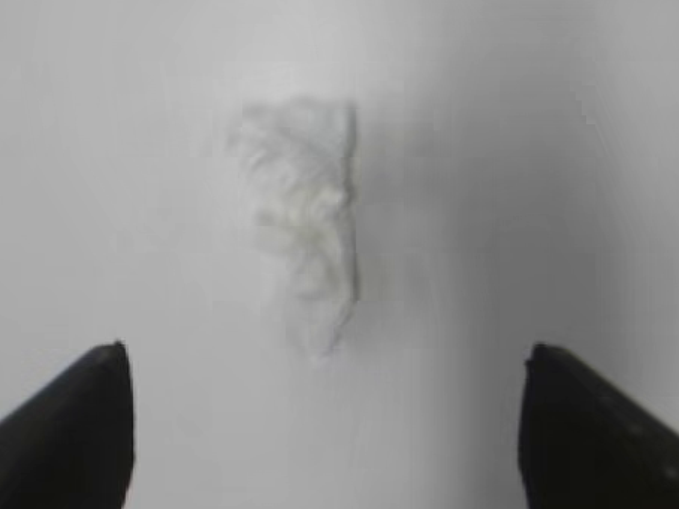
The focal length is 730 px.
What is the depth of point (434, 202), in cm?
27.0
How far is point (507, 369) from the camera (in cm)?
27.9
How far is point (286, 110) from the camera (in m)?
0.251
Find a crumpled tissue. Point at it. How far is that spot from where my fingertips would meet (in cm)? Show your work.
Where the fingertips would meet: pixel (322, 398), depth: about 12.0 cm
Crumpled tissue: pixel (301, 219), depth: about 26.0 cm
Ahead = object depth - fingertip depth = 26.0 - 12.0 = 14.0 cm
Right of the fingertips: about -0.5 cm
Down from the fingertips: about -2.6 cm
Total distance = sqrt(ahead^2 + right^2 + down^2) = sqrt(14.0^2 + (-0.5)^2 + (-2.6)^2) = 14.2 cm
